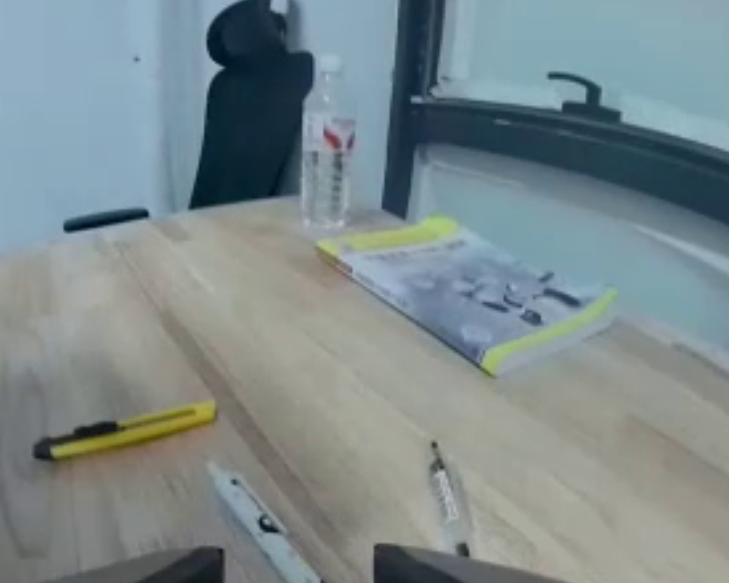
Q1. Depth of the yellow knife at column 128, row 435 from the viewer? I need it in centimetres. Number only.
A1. 17.9

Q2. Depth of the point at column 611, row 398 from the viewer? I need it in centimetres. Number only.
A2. 27.1

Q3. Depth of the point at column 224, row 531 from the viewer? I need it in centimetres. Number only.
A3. 14.5

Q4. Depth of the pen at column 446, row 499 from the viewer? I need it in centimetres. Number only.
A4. 17.8

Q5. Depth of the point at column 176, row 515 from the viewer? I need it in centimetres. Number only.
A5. 14.8

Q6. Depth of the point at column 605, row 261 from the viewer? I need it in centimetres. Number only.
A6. 78.6

